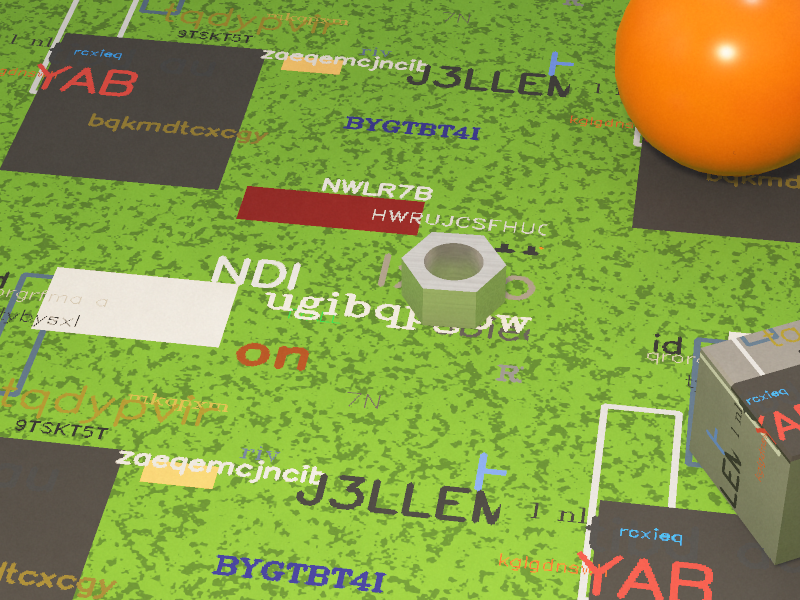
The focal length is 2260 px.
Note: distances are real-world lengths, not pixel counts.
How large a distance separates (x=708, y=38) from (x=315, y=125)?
0.435 ft

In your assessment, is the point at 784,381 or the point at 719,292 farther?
the point at 719,292

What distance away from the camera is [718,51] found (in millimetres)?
644

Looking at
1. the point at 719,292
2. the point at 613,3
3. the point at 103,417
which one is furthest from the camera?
the point at 613,3

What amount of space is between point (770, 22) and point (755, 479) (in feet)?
0.494

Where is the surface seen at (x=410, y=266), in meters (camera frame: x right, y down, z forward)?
(0.003, -0.009, 0.632)

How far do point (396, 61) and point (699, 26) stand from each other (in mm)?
125

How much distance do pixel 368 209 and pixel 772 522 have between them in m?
0.176

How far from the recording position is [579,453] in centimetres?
59.3

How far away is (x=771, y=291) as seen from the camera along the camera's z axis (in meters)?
0.645

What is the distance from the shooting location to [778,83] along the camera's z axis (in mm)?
644

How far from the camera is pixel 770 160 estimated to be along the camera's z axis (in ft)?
2.176

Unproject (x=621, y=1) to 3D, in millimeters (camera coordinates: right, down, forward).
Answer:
(75, -101, 765)

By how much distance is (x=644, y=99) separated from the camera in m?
0.662

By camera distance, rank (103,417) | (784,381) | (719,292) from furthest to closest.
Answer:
(719,292)
(103,417)
(784,381)

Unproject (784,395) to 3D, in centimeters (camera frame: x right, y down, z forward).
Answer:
(9.5, 2.3, 55.6)

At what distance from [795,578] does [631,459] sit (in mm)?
57

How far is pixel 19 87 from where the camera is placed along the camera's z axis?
725 millimetres

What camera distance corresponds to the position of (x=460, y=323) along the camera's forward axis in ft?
2.071

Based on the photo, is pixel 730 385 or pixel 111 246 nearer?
pixel 730 385

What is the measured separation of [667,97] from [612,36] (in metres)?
0.099

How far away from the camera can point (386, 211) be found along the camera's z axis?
0.674 m

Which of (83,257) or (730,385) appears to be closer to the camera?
(730,385)
